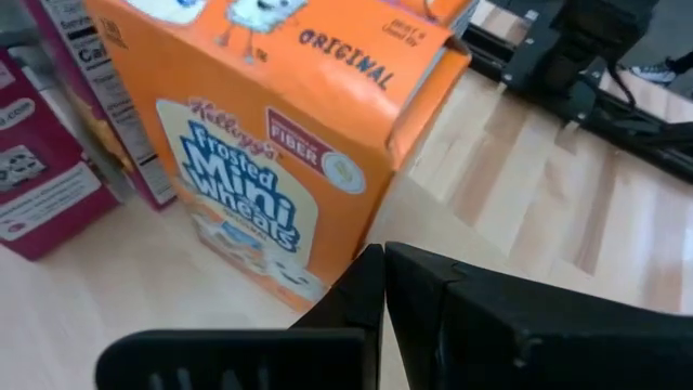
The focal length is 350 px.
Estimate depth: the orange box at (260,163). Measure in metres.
approx. 0.079 metres

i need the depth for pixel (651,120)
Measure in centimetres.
approx. 49.4 centimetres

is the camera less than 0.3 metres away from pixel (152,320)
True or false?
true

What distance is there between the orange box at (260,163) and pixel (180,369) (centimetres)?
approx. 5.0 centimetres

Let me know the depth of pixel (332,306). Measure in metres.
approx. 0.065 metres

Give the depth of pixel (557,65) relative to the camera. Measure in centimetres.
approx. 46.7 centimetres

